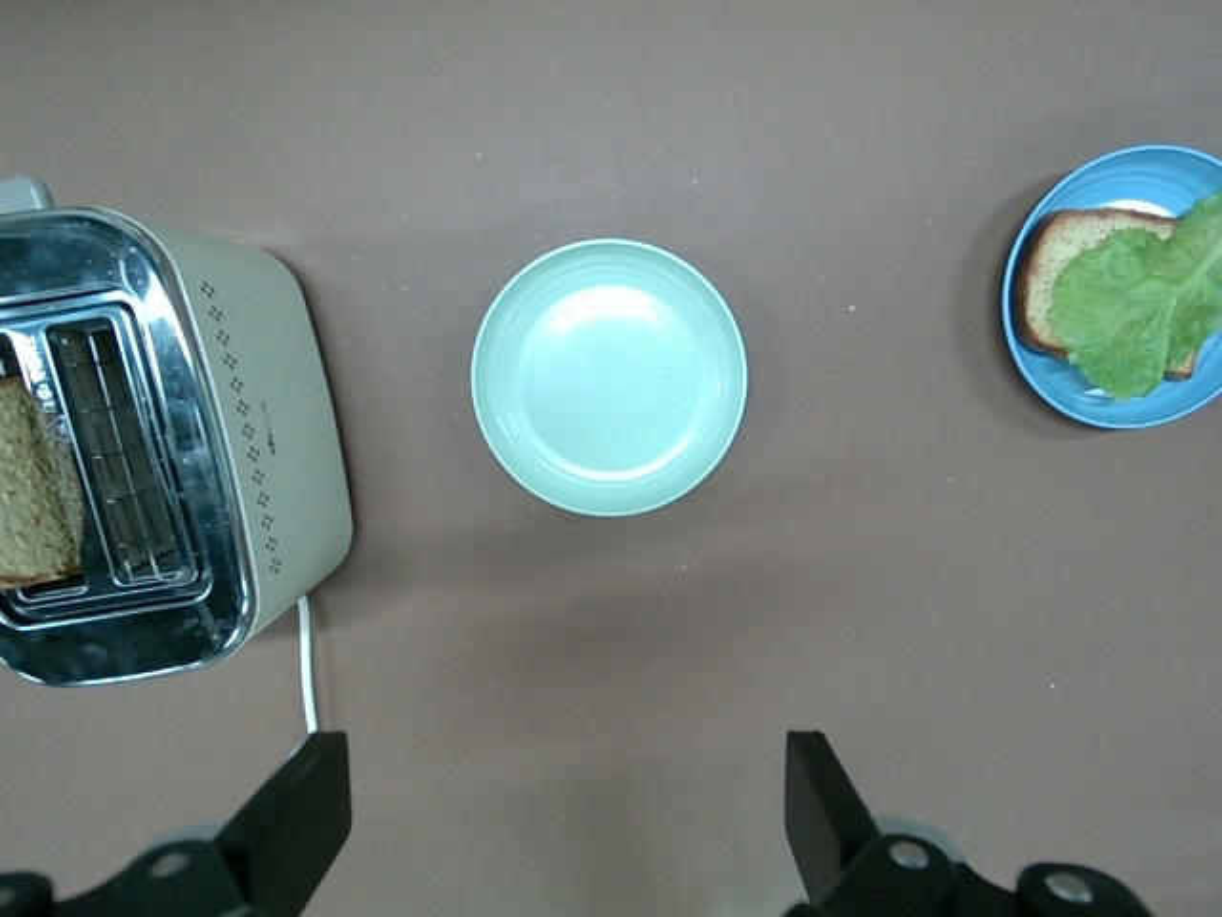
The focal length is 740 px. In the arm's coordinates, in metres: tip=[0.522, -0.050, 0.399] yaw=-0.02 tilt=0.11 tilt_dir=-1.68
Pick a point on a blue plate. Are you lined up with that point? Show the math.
Blue plate: pixel (608, 363)
Going straight down, the gripper lands at: (607, 444)
Error right in the image ≈ 0.002 m
Error up in the image ≈ 0.060 m
Image right, in the arm's axes = (cos(yaw), sin(yaw)) = (cos(-0.02), sin(-0.02)) = (1.000, -0.020)
Image up, in the arm's axes = (-sin(yaw), cos(yaw)) = (0.020, 1.000)
Move = error right * image right + error up * image up = 0.002 * (1.000, -0.020) + 0.060 * (0.020, 1.000) = (0.003, 0.060) m
New position = tip + move = (0.522, -0.050) + (0.003, 0.060) = (0.525, 0.010) m
Length of the move = sqrt(0.003^2 + 0.060^2) = 0.060 m
Lined up (within 0.02 m)? 0.060 >= 0.02, so no
